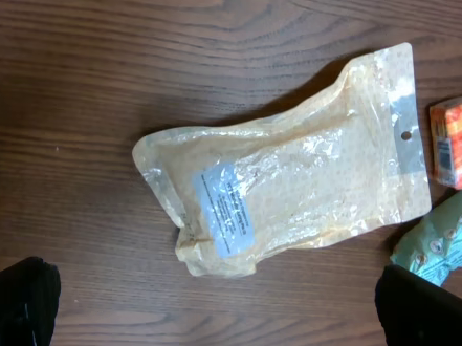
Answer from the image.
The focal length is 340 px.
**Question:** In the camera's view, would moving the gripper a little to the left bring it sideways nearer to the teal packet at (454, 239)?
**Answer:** no

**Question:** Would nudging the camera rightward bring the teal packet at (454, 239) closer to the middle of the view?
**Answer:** yes

